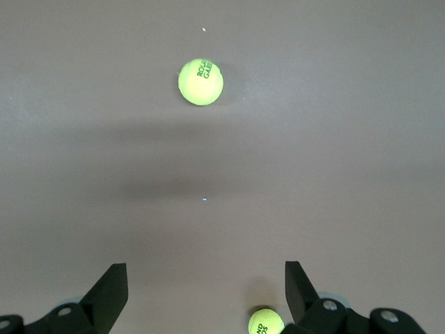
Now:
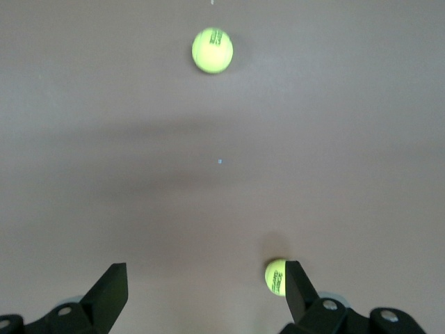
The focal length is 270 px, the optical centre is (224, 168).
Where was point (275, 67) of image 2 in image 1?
[269, 102]
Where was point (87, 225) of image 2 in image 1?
[55, 261]
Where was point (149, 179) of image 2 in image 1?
[127, 214]
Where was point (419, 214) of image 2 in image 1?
[419, 265]
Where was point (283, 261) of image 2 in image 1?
[269, 312]
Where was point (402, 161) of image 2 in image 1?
[402, 208]
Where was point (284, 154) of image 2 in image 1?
[275, 195]
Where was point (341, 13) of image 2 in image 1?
[341, 49]
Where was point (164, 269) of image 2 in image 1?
[138, 313]
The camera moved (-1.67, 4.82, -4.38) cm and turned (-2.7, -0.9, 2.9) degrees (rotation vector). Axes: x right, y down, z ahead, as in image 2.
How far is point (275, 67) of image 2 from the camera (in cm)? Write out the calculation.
In image 1: (269, 102)
Lens distortion: small
With the camera's turn undone = (269, 102) rotated by (2.7, 0.9, -2.9) degrees = (270, 86)
Shift in y = 86 - 67 = 19 px
Pixels from centre = 86 - 168 = -82 px
Depth = (focal length * move down - pixels from centre * move ahead) / shift = (270 * 4.82 - (-82) * (-4.38)) / 19 = (1301.4 - 359.16) / 19 = 942.24 / 19 = 49.6 cm
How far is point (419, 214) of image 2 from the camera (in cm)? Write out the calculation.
In image 1: (419, 265)
Lens distortion: small
With the camera's turn undone = (419, 265) rotated by (2.7, 0.9, -2.9) degrees = (427, 242)
Shift in y = 242 - 214 = 28 px
Pixels from centre = 242 - 168 = 74 px
Depth = (focal length * move down - pixels from centre * move ahead) / shift = (270 * 4.82 - 74 * (-4.38)) / 28 = (1301.4 - (-324.12)) / 28 = 1625.52 / 28 = 58.1 cm
